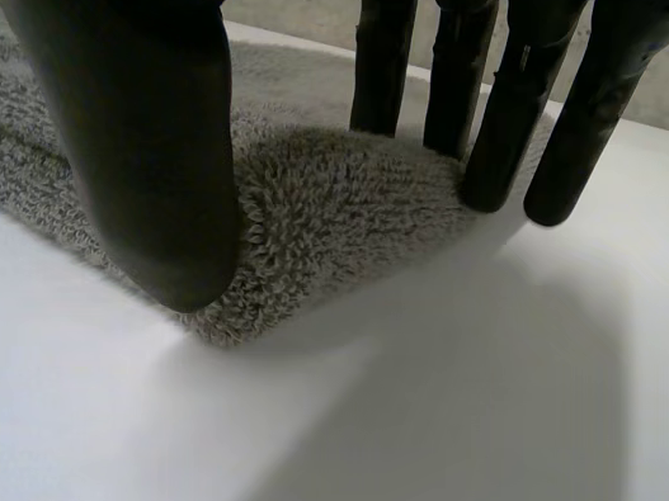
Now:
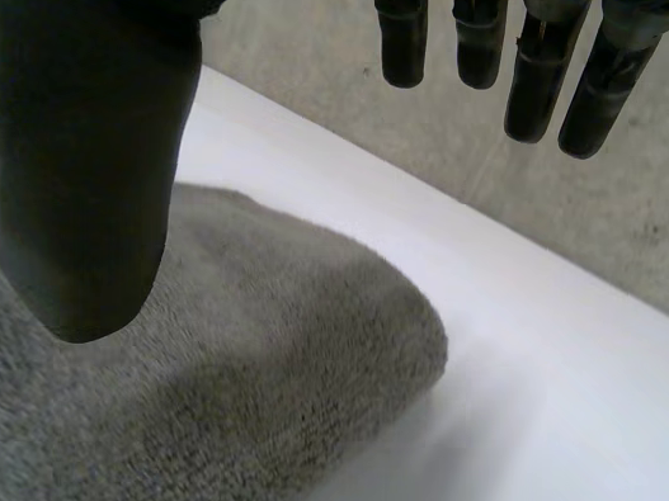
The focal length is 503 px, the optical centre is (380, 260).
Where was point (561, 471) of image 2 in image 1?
hidden
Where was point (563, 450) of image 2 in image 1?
hidden
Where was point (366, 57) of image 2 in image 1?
out of view
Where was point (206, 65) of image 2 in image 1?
out of view
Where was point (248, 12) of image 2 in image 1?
out of view
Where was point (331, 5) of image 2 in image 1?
out of view
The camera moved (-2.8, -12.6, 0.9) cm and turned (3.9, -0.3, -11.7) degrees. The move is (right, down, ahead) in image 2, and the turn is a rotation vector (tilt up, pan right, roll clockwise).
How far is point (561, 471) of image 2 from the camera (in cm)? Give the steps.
In image 1: hidden, so can't triangulate
Depth ≈ 26.7 cm
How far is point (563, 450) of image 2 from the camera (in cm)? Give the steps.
In image 1: hidden, so can't triangulate
Depth ≈ 28.2 cm
